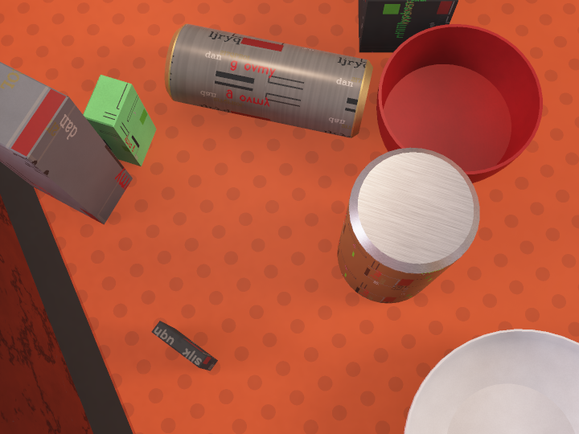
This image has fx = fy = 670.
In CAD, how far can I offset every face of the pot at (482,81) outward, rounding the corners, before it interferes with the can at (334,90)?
About 6mm
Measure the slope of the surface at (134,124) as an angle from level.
About 90 deg
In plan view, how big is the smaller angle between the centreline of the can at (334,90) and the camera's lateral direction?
About 13 deg
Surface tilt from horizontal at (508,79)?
About 80 deg
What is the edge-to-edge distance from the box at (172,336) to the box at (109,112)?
About 117mm
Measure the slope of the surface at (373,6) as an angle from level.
About 90 deg
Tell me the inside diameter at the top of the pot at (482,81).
About 101mm
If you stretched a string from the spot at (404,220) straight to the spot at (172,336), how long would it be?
About 153mm
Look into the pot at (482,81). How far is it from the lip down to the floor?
About 42mm
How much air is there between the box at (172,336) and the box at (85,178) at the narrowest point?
About 88mm
